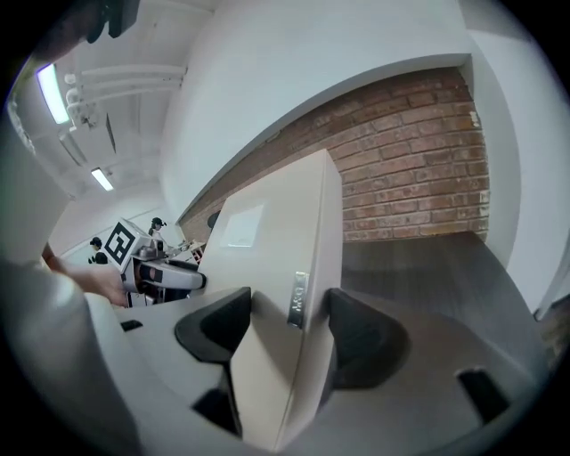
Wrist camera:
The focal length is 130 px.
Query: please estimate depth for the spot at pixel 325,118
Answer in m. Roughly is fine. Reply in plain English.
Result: The distance from the camera to the spot at pixel 325,118 is 0.51 meters.
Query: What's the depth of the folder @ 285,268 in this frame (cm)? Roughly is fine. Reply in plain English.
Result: The z-distance from the camera to the folder @ 285,268 is 10 centimeters.
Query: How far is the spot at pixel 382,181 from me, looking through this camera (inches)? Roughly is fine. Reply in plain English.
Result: The camera is separated from the spot at pixel 382,181 by 19 inches.
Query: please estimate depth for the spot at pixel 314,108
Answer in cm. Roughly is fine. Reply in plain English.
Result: The spot at pixel 314,108 sits 51 centimeters from the camera.
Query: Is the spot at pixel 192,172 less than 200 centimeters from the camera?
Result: Yep
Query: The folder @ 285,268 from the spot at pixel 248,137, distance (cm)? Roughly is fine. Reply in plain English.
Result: The Euclidean distance from the folder @ 285,268 to the spot at pixel 248,137 measures 76 centimeters.
